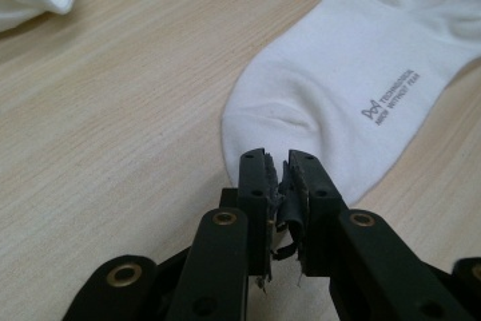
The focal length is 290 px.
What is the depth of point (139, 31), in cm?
14.0
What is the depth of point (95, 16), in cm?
13.9
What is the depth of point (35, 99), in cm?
11.7
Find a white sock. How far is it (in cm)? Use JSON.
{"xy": [338, 90], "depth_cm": 14.3}
